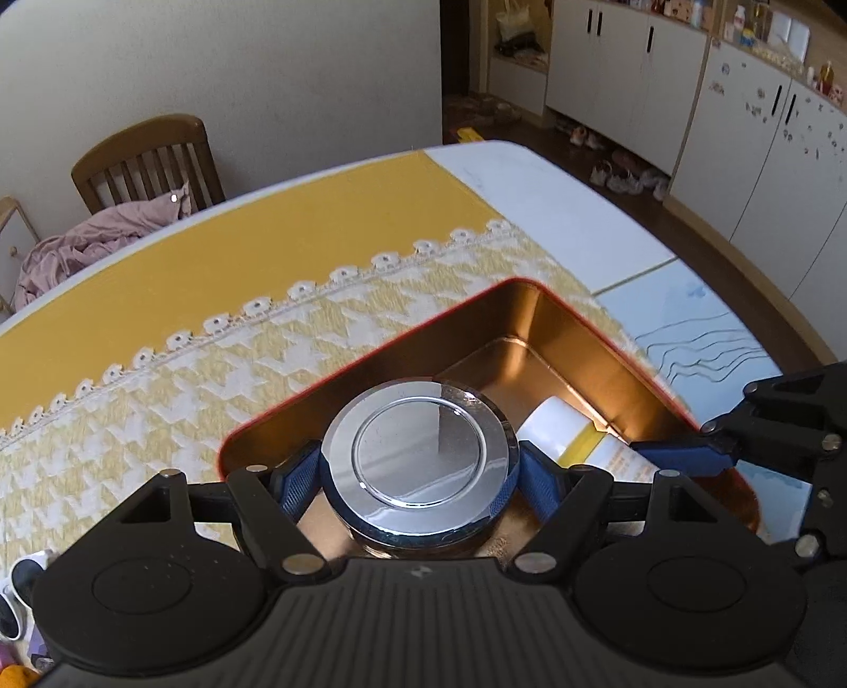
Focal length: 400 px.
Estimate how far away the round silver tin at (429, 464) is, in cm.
14.5
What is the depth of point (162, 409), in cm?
23.3
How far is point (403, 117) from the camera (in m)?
1.05
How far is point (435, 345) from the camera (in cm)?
20.6
